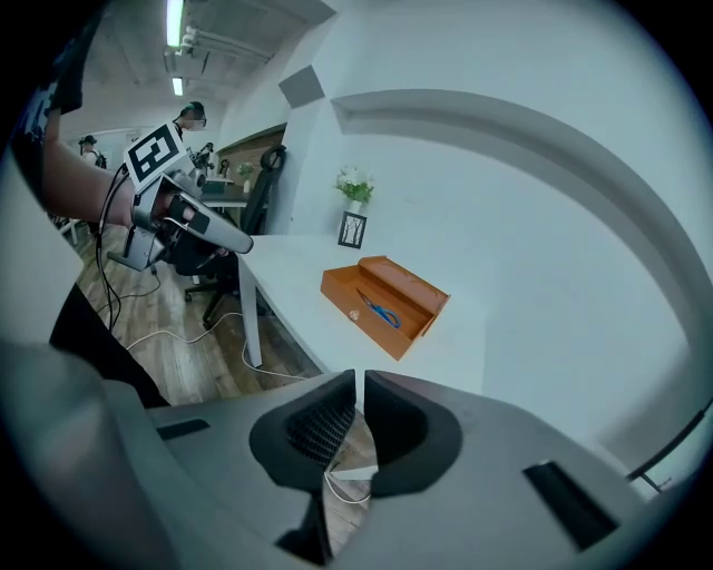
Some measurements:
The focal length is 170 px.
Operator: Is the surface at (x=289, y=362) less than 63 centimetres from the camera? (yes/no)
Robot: No.
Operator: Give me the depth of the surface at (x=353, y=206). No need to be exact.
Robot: 84 centimetres.
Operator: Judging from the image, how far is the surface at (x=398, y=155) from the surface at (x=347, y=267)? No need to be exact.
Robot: 75 centimetres.
